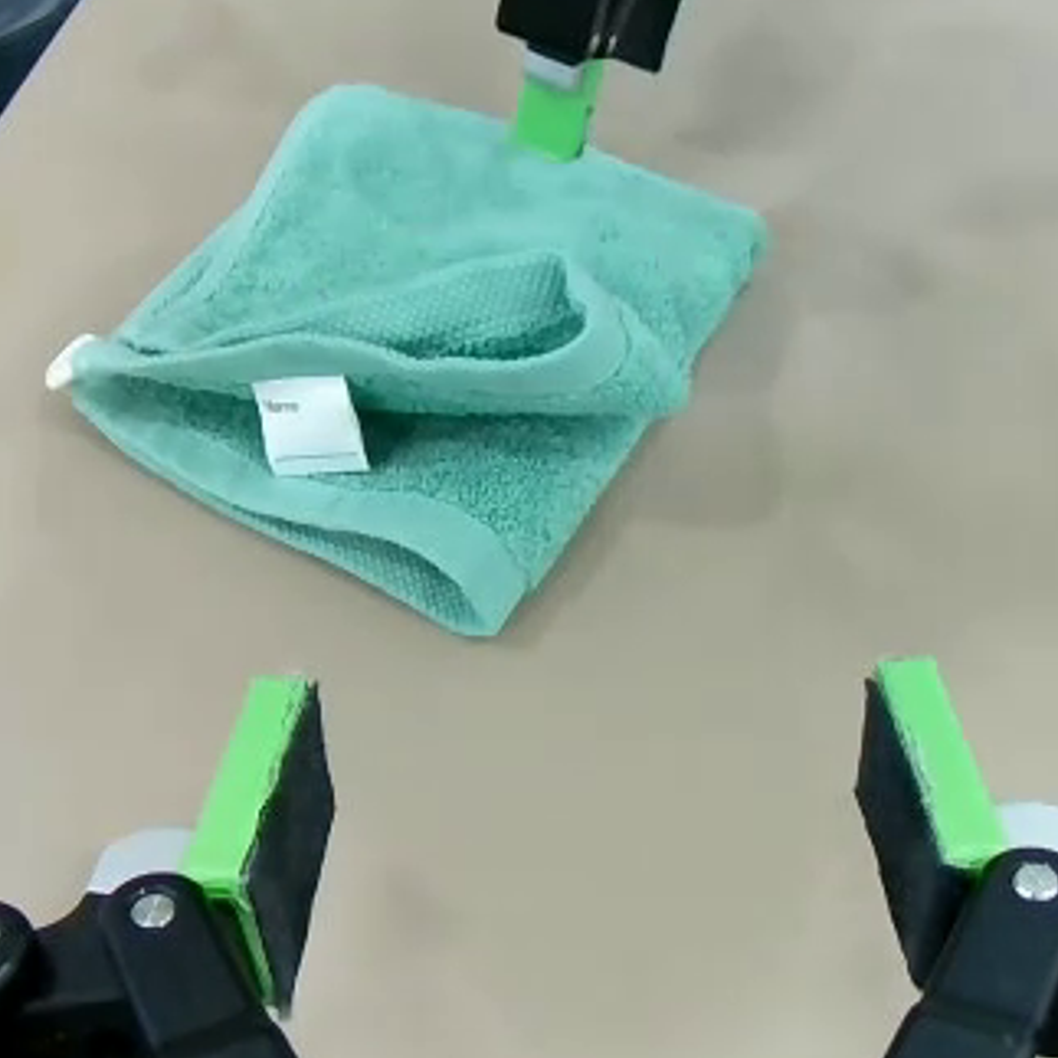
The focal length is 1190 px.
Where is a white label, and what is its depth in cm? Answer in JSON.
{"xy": [309, 414], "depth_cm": 34.9}
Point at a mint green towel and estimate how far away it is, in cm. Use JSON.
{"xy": [512, 306], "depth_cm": 37.8}
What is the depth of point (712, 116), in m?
0.47
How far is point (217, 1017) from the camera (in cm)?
8.2
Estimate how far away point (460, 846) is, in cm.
28.9
